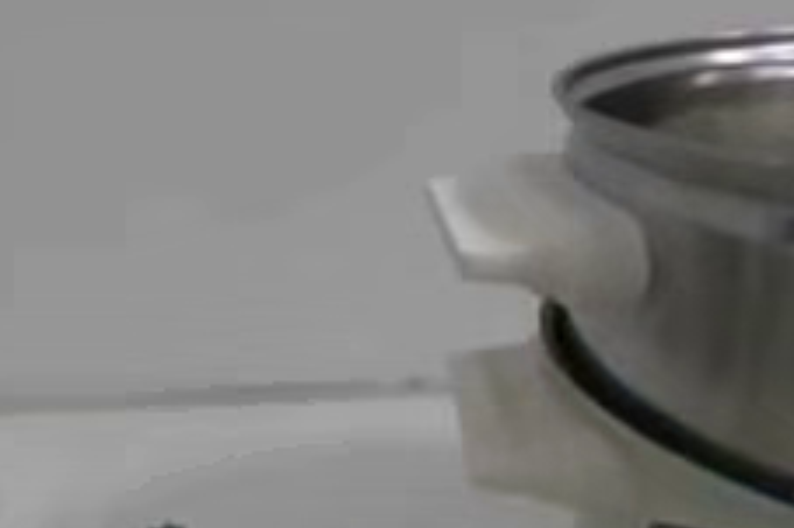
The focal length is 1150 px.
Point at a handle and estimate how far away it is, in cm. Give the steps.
Location: (540, 236)
Edges: (459, 263), (627, 213)
Size in pixels = √((627 − 459)² + (263 − 213)²) = 175 px
True size ≈ 4.2 cm
Distance = focal length × true size ÷ size in pixels = 1150 × 4.2 ÷ 175 = 27.6 cm
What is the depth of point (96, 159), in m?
0.63
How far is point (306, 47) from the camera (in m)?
0.61
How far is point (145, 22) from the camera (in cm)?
60.5
